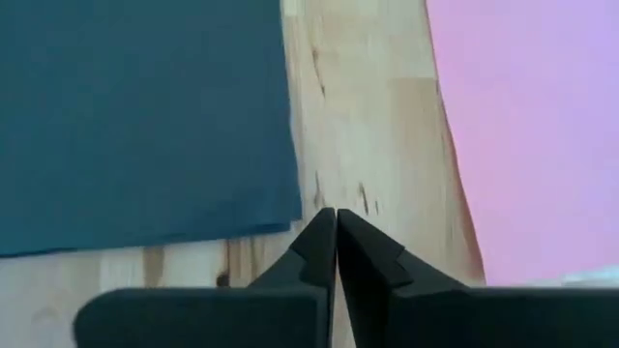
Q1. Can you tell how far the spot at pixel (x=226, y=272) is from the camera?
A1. Its depth is about 0.134 meters.

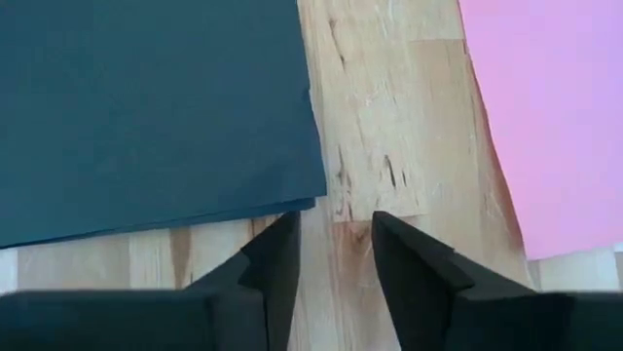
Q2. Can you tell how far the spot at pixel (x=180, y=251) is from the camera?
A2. Its depth is about 0.132 meters.

